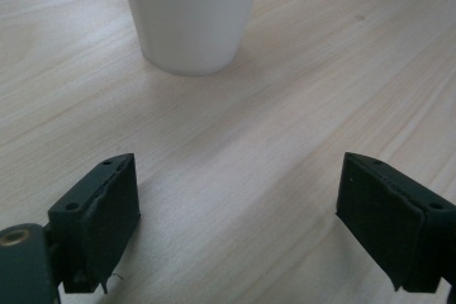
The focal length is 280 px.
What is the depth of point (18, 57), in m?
0.14
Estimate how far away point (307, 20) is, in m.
0.18
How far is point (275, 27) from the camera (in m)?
0.17
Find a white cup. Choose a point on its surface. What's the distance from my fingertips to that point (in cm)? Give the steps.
Where the fingertips would meet: pixel (235, 170), depth ~ 11.4 cm
White cup: pixel (190, 29), depth ~ 12.2 cm
Ahead = object depth - fingertip depth = 12.2 - 11.4 = 0.8 cm
Right of the fingertips ~ -1.9 cm
Down from the fingertips ~ -6.2 cm
Distance = sqrt(ahead**2 + right**2 + down**2) = sqrt(0.8**2 + (-1.9)**2 + (-6.2)**2) = 6.5 cm
